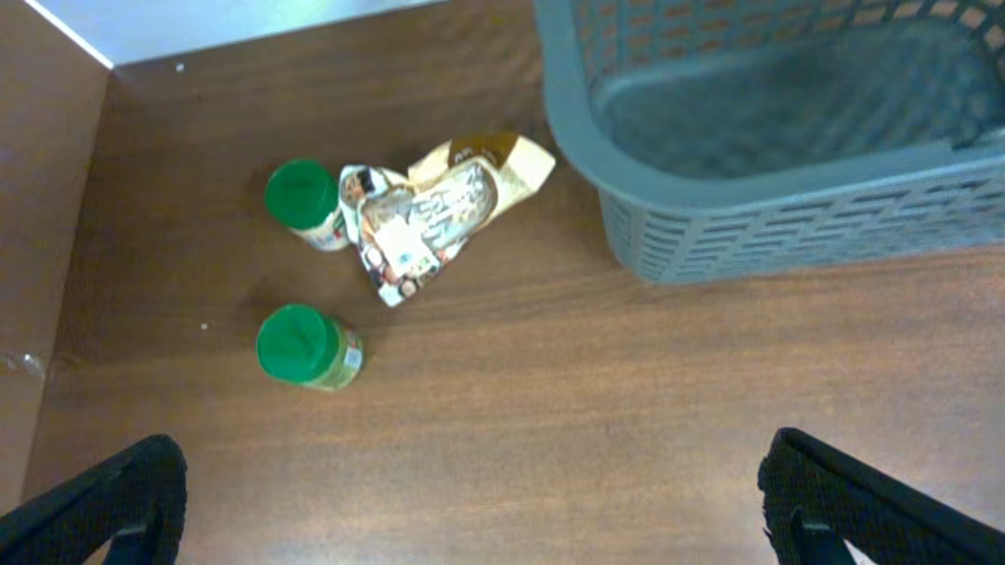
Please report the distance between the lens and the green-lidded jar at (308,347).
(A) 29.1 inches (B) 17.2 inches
(B) 17.2 inches

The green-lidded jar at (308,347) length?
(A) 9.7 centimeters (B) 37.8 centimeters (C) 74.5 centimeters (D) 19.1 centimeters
(A) 9.7 centimeters

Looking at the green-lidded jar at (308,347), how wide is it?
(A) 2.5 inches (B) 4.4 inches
(A) 2.5 inches

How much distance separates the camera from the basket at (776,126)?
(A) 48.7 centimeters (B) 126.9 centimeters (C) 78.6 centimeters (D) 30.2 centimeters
(A) 48.7 centimeters

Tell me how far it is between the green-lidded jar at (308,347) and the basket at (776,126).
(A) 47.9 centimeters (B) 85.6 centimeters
(A) 47.9 centimeters

